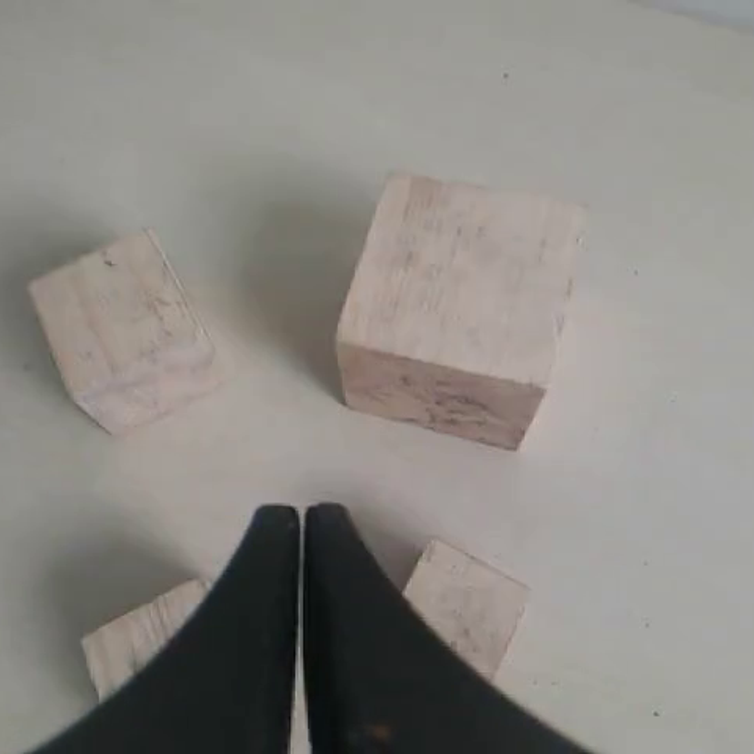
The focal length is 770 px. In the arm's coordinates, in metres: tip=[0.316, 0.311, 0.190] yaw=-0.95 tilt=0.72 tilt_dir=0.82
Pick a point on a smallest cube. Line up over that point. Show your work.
Smallest cube: at (472, 607)
Spot straight below the gripper: (375, 600)
Offset right in the image ≈ 0.036 m
Offset up in the image ≈ -0.003 m
Image right, in the arm's axes = (cos(yaw), sin(yaw)) = (cos(-0.95), sin(-0.95)) = (0.582, -0.813)
Image up, in the arm's axes = (-sin(yaw), cos(yaw)) = (0.813, 0.582)
Move = offset right · image right + offset up · image up = 0.036 · (0.582, -0.813) + (-0.003) · (0.813, 0.582) = (0.019, -0.031) m
Target = tip + move = (0.316, 0.311) + (0.019, -0.031) = (0.335, 0.280) m
Distance to move = √(0.019² + (-0.031)²) = 0.036 m
Lined up before moving (within 0.02 m)? 0.036 ≥ 0.02, so no
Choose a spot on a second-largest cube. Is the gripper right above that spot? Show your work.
Second-largest cube: at (124, 330)
Spot straight below the gripper: (375, 600)
Offset right in the image ≈ -0.094 m
Offset up in the image ≈ 0.098 m
Image right, in the arm's axes = (cos(yaw), sin(yaw)) = (cos(-0.95), sin(-0.95)) = (0.582, -0.813)
Image up, in the arm's axes = (-sin(yaw), cos(yaw)) = (0.813, 0.582)
Move = offset right · image right + offset up · image up = -0.094 · (0.582, -0.813) + 0.098 · (0.813, 0.582) = (0.025, 0.133) m
Target = tip + move = (0.316, 0.311) + (0.025, 0.133) = (0.341, 0.444) m
Distance to move = √(0.025² + 0.133²) = 0.135 m
Lined up (within 0.02 m)? 0.135 ≥ 0.02, so no
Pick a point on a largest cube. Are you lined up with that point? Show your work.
Largest cube: at (464, 305)
Spot straight below the gripper: (375, 600)
Offset right in the image ≈ 0.037 m
Offset up in the image ≈ 0.099 m
Image right, in the arm's axes = (cos(yaw), sin(yaw)) = (cos(-0.95), sin(-0.95)) = (0.582, -0.813)
Image up, in the arm's axes = (-sin(yaw), cos(yaw)) = (0.813, 0.582)
Move = offset right · image right + offset up · image up = 0.037 · (0.582, -0.813) + 0.099 · (0.813, 0.582) = (0.102, 0.028) m
Target = tip + move = (0.316, 0.311) + (0.102, 0.028) = (0.418, 0.339) m
Distance to move = √(0.102² + 0.028²) = 0.106 m
Lined up (within 0.02 m)? 0.106 ≥ 0.02, so no
